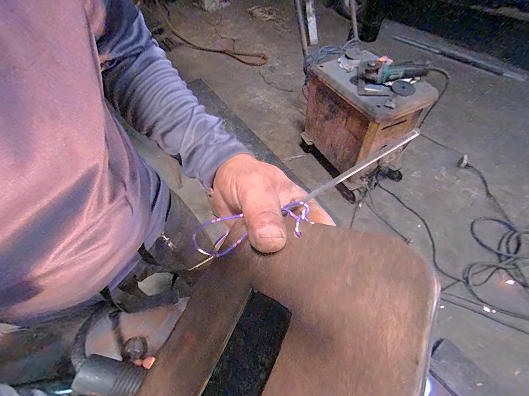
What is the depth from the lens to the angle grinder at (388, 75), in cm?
119.6
